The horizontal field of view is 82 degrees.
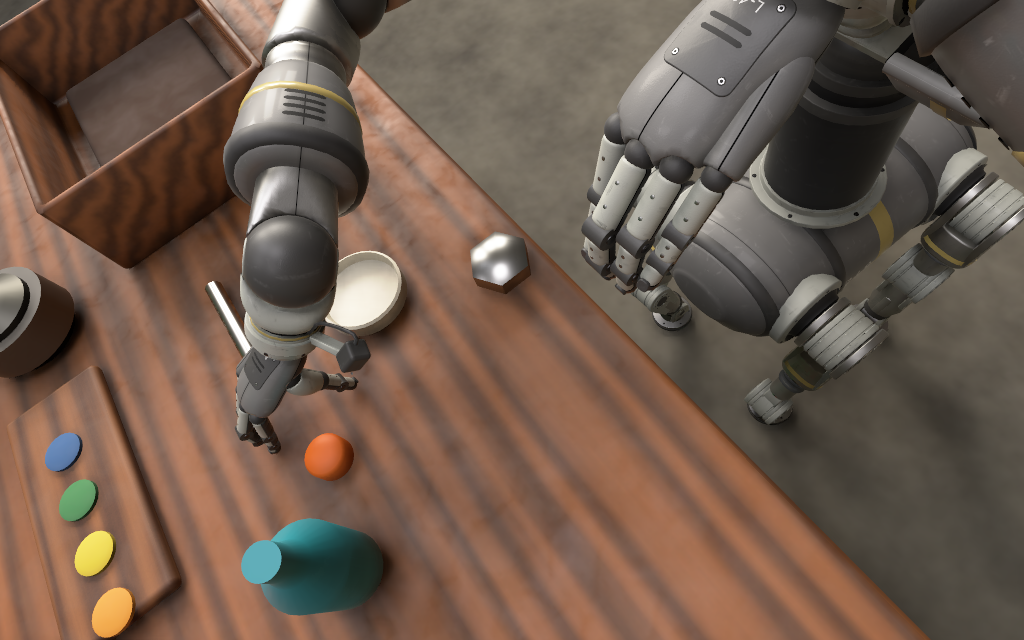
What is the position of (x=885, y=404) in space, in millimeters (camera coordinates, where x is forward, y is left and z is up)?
(1304, -831, -188)

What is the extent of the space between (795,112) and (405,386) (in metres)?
0.612

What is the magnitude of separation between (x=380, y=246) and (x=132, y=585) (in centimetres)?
42.2

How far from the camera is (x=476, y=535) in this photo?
0.534m

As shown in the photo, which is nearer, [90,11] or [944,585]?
[90,11]

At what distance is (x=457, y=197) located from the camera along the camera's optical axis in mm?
706

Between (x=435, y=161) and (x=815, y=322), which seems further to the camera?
(x=815, y=322)

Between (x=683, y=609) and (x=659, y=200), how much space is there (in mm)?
374

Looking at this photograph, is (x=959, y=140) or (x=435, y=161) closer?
(x=435, y=161)

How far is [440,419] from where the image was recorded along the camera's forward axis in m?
0.589

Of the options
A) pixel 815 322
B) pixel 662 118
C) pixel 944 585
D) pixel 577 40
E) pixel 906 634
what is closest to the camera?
pixel 662 118

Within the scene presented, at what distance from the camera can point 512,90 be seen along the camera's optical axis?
1.948 metres

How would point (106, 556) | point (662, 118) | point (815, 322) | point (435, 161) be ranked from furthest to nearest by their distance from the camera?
point (815, 322)
point (435, 161)
point (106, 556)
point (662, 118)

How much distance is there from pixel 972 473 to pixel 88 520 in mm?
1522

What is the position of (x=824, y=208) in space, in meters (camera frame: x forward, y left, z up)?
(0.873, -0.465, 0.166)

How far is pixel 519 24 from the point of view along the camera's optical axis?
2.080 m

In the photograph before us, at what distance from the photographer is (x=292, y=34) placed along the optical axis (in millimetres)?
519

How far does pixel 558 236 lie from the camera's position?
65.62 inches

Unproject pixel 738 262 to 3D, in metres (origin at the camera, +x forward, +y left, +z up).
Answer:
(0.900, -0.348, 0.088)

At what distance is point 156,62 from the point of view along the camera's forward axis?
2.923 feet

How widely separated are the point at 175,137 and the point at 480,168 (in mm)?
1216

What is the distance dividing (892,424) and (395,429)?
1182mm

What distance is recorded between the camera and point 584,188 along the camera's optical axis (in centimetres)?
172.0
